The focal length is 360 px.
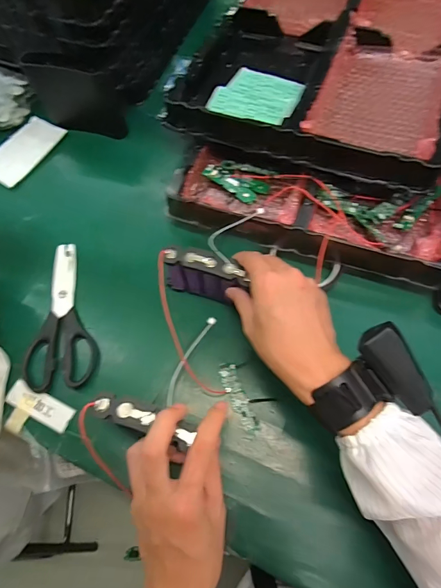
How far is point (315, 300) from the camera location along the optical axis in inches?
12.84

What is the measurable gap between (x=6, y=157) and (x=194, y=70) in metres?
0.324

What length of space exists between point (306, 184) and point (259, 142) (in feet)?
0.295

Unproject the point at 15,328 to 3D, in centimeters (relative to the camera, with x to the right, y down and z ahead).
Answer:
(-25.3, 4.2, 44.6)

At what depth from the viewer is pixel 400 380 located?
0.916 ft

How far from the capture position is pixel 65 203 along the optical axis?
1.757 ft

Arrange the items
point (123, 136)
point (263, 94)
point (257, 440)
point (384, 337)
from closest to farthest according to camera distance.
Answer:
point (384, 337), point (257, 440), point (263, 94), point (123, 136)

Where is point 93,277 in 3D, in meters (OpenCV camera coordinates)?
(-0.167, -0.022, 0.478)

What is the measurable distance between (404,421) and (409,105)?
0.430 metres

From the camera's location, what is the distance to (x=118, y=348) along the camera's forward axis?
44.2cm

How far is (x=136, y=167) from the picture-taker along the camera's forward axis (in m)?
0.560

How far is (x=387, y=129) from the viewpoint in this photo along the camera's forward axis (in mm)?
473

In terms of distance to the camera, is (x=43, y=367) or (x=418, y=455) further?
(x=43, y=367)

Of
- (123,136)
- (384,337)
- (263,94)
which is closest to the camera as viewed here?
(384,337)

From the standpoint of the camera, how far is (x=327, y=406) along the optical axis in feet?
0.938

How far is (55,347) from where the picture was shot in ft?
1.409

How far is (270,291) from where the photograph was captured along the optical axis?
0.315m

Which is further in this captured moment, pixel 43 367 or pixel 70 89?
pixel 70 89

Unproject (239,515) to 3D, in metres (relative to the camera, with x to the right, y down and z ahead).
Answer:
(0.019, 0.220, 0.359)

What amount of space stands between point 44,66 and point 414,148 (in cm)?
51.3

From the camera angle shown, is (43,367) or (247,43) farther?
(247,43)

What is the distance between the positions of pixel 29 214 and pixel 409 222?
0.516 m

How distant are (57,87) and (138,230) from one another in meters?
0.253
